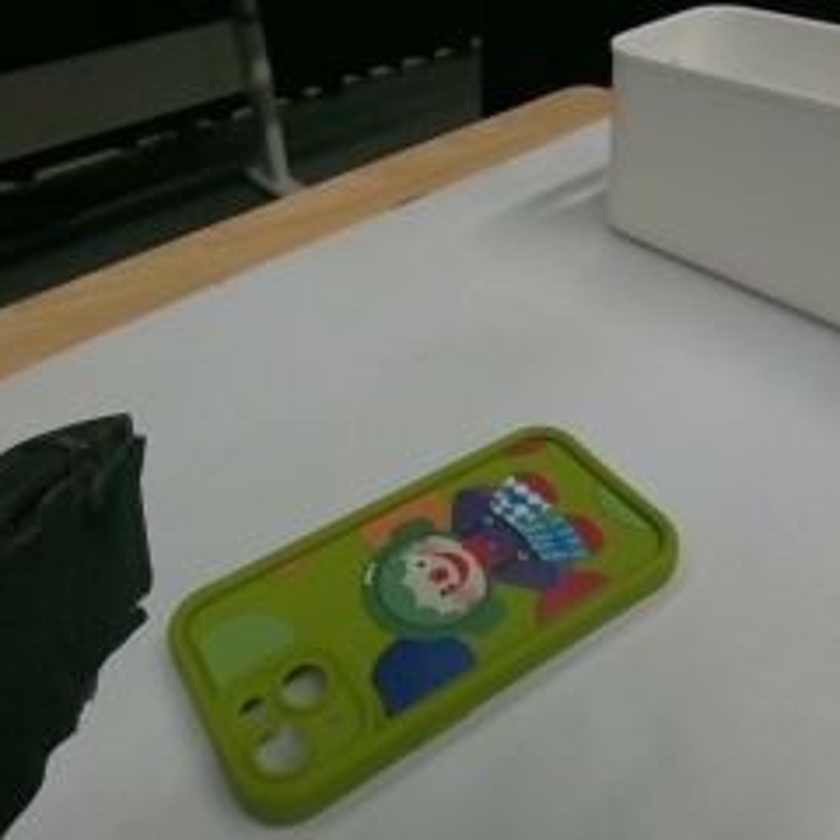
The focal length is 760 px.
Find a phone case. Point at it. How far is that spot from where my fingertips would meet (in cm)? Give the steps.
Where the fingertips would meet: at (512, 471), depth: about 11.4 cm
Phone case: at (348, 642), depth: about 21.8 cm
Ahead = object depth - fingertip depth = 21.8 - 11.4 = 10.4 cm
Right of the fingertips: about -3.8 cm
Down from the fingertips: about 5.6 cm
Distance = sqrt(ahead^2 + right^2 + down^2) = sqrt(10.4^2 + (-3.8)^2 + 5.6^2) = 12.4 cm
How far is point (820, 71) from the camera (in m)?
0.369
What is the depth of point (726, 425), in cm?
29.5
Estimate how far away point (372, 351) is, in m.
0.338
